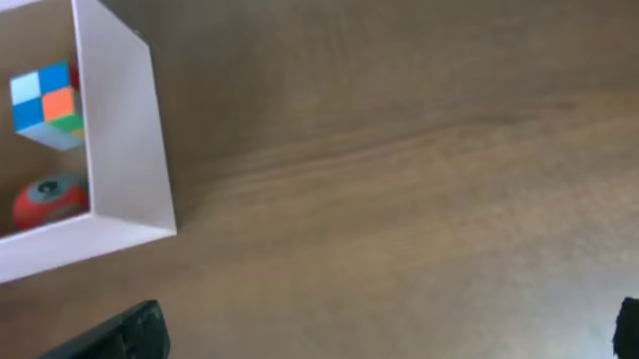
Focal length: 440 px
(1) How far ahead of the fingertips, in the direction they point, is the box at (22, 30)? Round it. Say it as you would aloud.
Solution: Thirty centimetres
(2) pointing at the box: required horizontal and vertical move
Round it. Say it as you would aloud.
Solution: Twenty-nine centimetres left; two centimetres up
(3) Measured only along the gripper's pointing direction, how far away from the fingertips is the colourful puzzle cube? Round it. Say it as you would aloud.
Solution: Twenty-seven centimetres
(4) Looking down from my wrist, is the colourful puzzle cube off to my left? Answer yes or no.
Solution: Yes
